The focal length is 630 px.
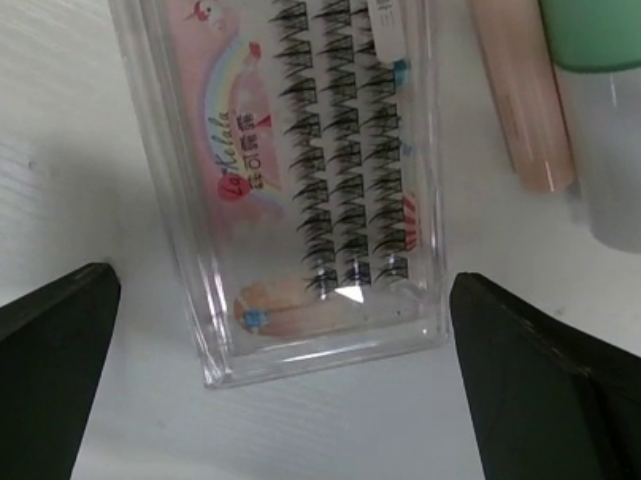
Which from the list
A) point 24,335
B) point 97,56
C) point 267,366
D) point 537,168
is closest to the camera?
point 24,335

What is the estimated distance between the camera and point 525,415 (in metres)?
0.102

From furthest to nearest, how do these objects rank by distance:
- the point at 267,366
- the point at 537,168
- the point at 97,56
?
1. the point at 267,366
2. the point at 537,168
3. the point at 97,56

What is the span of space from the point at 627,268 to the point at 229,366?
113mm

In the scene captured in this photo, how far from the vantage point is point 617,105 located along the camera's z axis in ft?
0.415

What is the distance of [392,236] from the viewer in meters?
0.157

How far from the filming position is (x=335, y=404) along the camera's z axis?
7.02 inches

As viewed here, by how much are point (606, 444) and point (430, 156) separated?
8.7 centimetres

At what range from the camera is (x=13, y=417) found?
0.330 ft

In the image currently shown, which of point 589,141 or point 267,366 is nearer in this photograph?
point 589,141

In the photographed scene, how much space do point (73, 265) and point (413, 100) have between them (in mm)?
89

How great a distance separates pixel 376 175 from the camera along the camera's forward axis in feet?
0.489

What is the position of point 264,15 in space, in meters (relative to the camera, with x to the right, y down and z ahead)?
(-0.012, -0.048, 0.130)

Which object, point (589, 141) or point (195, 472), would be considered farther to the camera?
point (195, 472)

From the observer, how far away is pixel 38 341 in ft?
0.359

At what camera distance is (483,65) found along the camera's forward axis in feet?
0.465

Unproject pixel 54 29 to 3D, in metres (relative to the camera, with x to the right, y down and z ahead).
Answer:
(-0.055, -0.043, 0.124)

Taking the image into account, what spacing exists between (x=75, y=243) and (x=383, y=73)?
0.081 m

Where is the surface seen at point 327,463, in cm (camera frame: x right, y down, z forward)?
(0.2, 6.6, 18.8)

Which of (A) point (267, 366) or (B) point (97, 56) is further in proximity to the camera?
(A) point (267, 366)

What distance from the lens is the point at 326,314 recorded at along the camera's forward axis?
16.4cm

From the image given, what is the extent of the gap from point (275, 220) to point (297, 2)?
1.99 inches

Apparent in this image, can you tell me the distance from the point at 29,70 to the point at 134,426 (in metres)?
0.097
